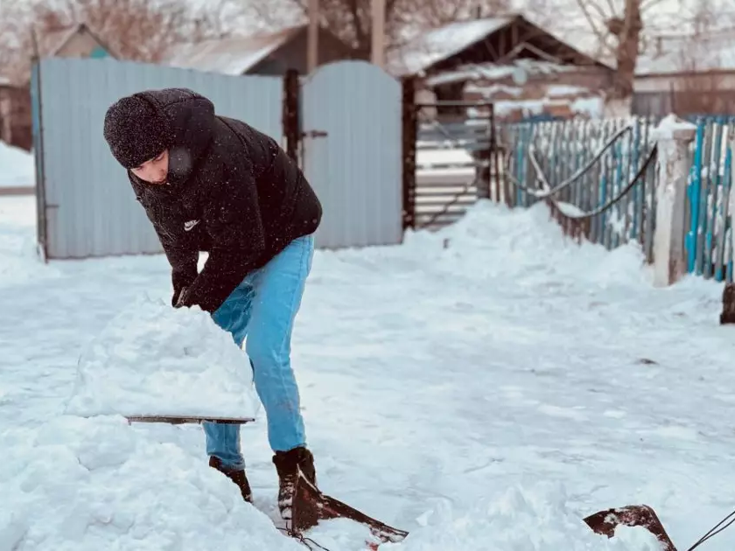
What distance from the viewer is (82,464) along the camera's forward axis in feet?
10.3

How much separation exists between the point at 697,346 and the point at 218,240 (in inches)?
176

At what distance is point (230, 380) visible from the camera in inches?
138

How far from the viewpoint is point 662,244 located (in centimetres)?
954

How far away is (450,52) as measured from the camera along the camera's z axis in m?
30.5

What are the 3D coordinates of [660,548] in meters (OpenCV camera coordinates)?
(0.85, 0.79, 3.36)

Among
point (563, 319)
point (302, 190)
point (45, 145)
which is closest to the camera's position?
point (302, 190)

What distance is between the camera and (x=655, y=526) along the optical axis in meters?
3.53

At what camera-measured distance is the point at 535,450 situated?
16.3ft

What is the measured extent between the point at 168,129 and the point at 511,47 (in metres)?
29.6

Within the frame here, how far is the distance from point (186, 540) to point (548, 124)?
10631 mm

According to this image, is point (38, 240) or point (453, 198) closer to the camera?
point (38, 240)

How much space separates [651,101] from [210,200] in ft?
134

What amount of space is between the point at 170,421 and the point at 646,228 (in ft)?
24.8

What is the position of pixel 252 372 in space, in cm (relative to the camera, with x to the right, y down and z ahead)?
(-38, 32, 374)

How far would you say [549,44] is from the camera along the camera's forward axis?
33014 millimetres

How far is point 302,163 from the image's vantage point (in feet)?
38.8

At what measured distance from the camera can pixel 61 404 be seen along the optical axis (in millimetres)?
5584

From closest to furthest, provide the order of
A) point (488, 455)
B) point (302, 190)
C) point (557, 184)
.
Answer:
point (302, 190) < point (488, 455) < point (557, 184)

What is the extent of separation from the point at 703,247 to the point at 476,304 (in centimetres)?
190

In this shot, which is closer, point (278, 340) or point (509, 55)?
point (278, 340)

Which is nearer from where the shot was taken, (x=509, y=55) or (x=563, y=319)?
(x=563, y=319)

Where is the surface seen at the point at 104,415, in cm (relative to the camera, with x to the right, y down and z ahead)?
(-77, 41, 336)
